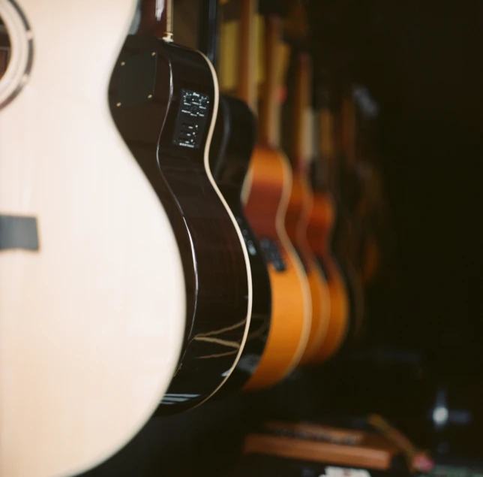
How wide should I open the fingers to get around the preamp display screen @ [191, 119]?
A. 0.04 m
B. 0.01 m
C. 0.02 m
A.
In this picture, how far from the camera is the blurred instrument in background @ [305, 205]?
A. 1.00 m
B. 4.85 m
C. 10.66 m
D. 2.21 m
D.
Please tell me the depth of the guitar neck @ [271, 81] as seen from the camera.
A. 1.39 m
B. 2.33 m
B.
